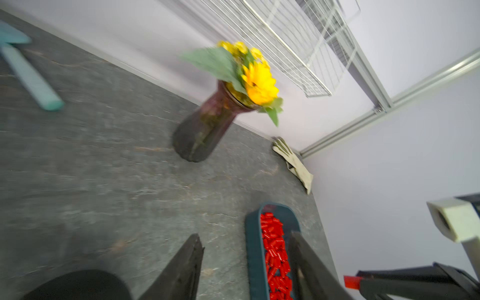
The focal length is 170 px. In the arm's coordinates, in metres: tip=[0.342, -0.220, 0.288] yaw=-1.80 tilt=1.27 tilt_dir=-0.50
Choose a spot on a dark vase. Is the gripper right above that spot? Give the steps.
Dark vase: at (199, 133)
Where the gripper would land: (124, 279)
Gap right in the image ~ 0.031 m
Gap up in the image ~ 0.236 m
Image right, in the arm's axes = (cos(yaw), sin(yaw)) = (cos(-1.80), sin(-1.80)) = (-0.227, -0.974)
Image up, in the arm's axes = (-sin(yaw), cos(yaw)) = (0.974, -0.227)
Move = gap right * image right + gap up * image up = 0.031 * (-0.227, -0.974) + 0.236 * (0.974, -0.227) = (0.223, -0.084) m
New position = tip + move = (0.342, -0.220) + (0.223, -0.084) = (0.565, -0.304) m
Length of the move = sqrt(0.223**2 + (-0.084)**2) = 0.238 m
Lined up (within 0.02 m)? 0.238 >= 0.02, so no
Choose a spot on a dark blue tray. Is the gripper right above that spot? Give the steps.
Dark blue tray: at (282, 211)
Where the gripper would land: (124, 279)
Gap right in the image ~ 0.334 m
Gap up in the image ~ 0.160 m
Image right, in the arm's axes = (cos(yaw), sin(yaw)) = (cos(-1.80), sin(-1.80)) = (-0.227, -0.974)
Image up, in the arm's axes = (-sin(yaw), cos(yaw)) = (0.974, -0.227)
Move = gap right * image right + gap up * image up = 0.334 * (-0.227, -0.974) + 0.160 * (0.974, -0.227) = (0.080, -0.362) m
New position = tip + move = (0.342, -0.220) + (0.080, -0.362) = (0.422, -0.582) m
Length of the move = sqrt(0.080**2 + (-0.362)**2) = 0.371 m
Lined up (within 0.02 m)? 0.371 >= 0.02, so no
